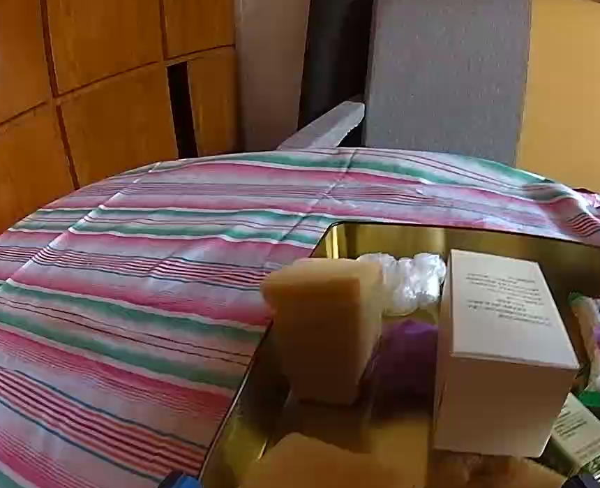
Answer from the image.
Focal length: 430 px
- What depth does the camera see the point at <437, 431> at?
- 0.152 m.
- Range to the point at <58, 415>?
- 0.250 m.
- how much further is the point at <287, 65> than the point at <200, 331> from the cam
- 1.012 m.
